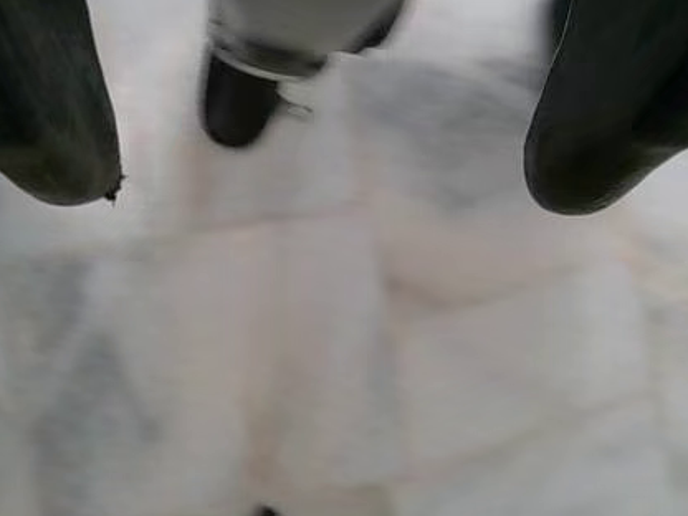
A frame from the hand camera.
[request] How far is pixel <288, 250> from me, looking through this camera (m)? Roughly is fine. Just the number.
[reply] 0.59
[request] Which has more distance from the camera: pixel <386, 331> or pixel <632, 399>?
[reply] pixel <632, 399>
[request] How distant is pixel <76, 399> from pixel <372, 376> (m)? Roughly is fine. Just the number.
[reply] 0.27
